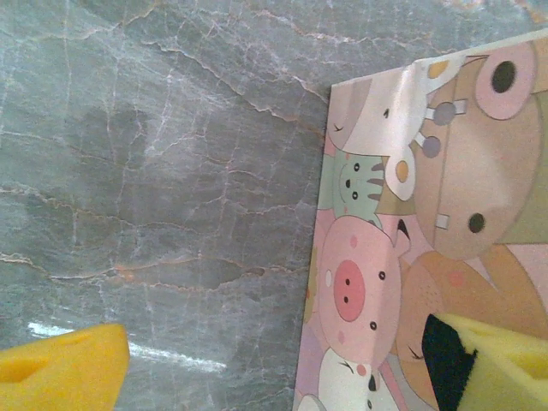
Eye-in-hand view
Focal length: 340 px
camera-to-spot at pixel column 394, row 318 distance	13.3 cm
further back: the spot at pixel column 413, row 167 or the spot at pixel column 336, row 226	the spot at pixel column 336, row 226
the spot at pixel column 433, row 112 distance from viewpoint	11.7 cm
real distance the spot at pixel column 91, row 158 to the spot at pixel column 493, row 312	15.1 cm
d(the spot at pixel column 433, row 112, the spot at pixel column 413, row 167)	2.0 cm
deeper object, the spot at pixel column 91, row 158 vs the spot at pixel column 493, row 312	the spot at pixel column 91, row 158
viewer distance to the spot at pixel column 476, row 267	10.0 cm
